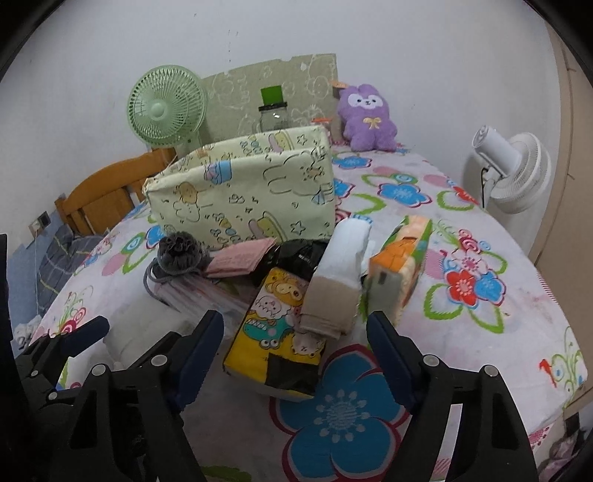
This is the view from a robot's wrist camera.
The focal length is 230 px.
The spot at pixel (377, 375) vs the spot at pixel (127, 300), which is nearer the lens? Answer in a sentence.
Comparing the spot at pixel (377, 375) with the spot at pixel (127, 300), the nearer to the camera is the spot at pixel (377, 375).
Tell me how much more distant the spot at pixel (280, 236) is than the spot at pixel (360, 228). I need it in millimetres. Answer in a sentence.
The depth of the spot at pixel (280, 236) minus the depth of the spot at pixel (360, 228) comes out to 63 mm.
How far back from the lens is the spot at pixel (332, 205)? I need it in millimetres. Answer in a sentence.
The depth of the spot at pixel (332, 205) is 204 mm.
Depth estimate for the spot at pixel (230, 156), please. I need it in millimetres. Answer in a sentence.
Measured from the camera, the spot at pixel (230, 156) is 318 mm away.
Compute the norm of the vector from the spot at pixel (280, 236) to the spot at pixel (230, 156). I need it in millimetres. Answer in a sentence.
The distance from the spot at pixel (280, 236) to the spot at pixel (230, 156) is 181 mm.
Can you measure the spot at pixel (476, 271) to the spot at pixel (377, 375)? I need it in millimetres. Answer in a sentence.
Between the spot at pixel (476, 271) and the spot at pixel (377, 375), the distance is 142 mm.
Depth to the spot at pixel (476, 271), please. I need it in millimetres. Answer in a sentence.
The camera sees the spot at pixel (476, 271) at a depth of 166 mm.
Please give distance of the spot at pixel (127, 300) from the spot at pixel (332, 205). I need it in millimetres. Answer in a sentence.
In the real scene, the spot at pixel (127, 300) and the spot at pixel (332, 205) are separated by 250 mm, point to point.
